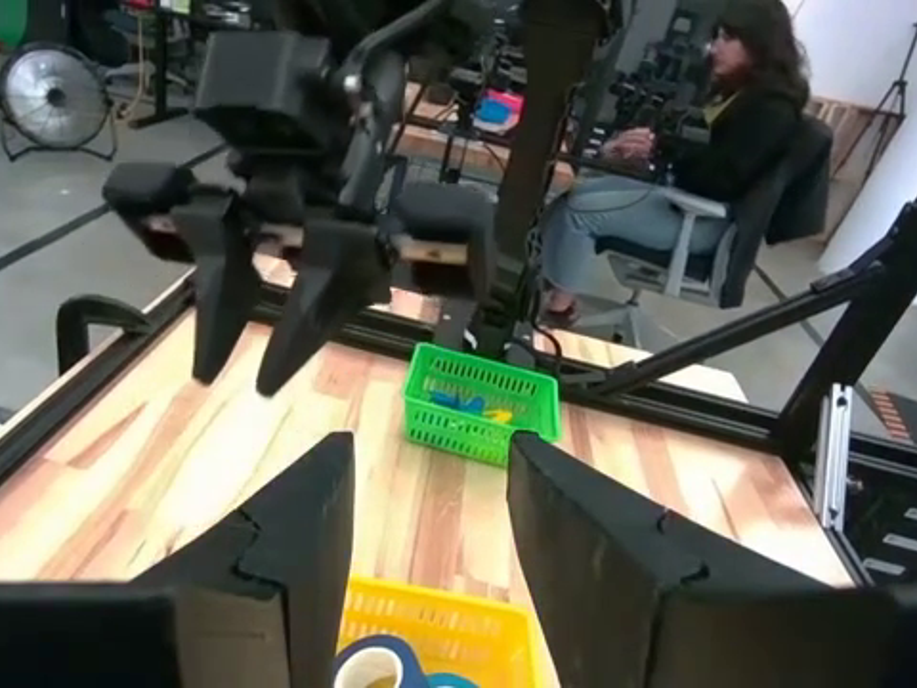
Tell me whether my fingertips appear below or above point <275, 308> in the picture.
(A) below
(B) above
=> A
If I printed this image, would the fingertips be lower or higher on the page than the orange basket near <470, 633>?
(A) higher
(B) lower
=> A
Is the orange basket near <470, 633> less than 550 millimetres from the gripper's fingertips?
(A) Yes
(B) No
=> A
